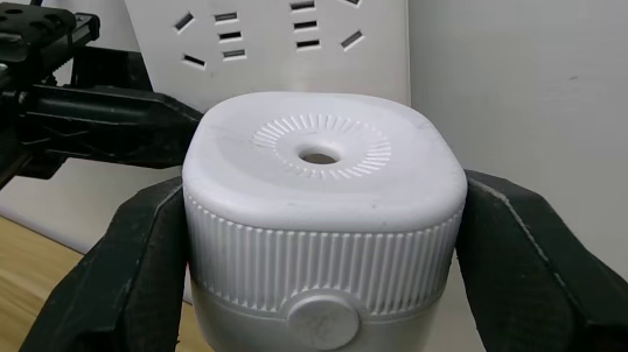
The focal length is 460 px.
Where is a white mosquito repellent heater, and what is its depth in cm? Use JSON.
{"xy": [321, 211], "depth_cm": 7.6}
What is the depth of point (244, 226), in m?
0.077
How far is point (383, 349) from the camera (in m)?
0.085
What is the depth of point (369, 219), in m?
0.076
